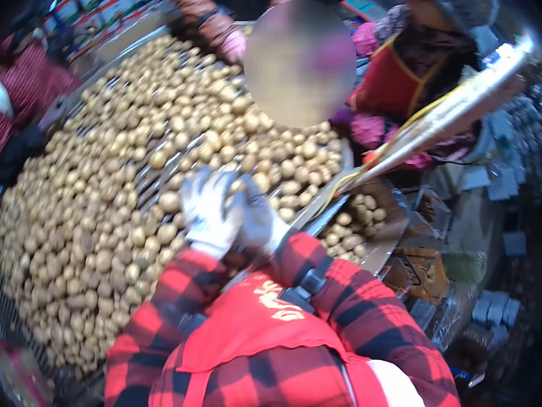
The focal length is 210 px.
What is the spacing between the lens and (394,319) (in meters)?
0.197

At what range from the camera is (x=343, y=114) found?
1.806ft

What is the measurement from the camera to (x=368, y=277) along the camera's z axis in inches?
12.62

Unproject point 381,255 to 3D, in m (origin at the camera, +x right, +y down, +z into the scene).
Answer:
(0.413, 0.185, 0.681)

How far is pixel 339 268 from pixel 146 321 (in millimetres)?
336

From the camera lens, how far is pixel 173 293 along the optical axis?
282mm

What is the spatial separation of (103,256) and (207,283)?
31.6 centimetres

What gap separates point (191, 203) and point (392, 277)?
3.449 feet

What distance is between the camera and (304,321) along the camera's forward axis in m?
0.217

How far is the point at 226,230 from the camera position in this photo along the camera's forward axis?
33.4 cm

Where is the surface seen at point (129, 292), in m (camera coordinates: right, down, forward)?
(-0.353, 0.218, 0.397)

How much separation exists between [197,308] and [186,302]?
0.026m

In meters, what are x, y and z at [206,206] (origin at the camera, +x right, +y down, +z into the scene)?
(-0.105, 0.004, 0.331)

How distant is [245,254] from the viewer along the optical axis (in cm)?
51.9

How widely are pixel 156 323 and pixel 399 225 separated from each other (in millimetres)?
855

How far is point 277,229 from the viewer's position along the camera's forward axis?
0.373m

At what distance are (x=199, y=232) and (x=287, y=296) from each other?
0.612 ft

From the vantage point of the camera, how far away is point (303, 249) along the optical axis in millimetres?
346
